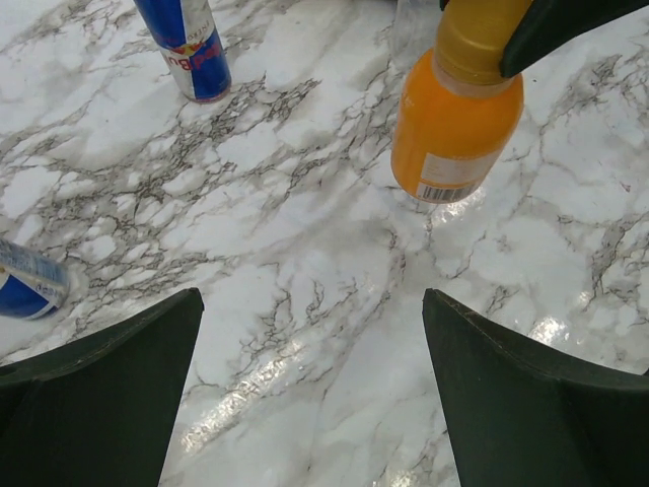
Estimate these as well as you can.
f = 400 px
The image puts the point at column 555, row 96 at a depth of 0.387m.
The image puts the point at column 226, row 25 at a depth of 0.423m.
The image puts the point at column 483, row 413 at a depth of 0.094m.
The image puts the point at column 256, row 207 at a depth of 0.353m.
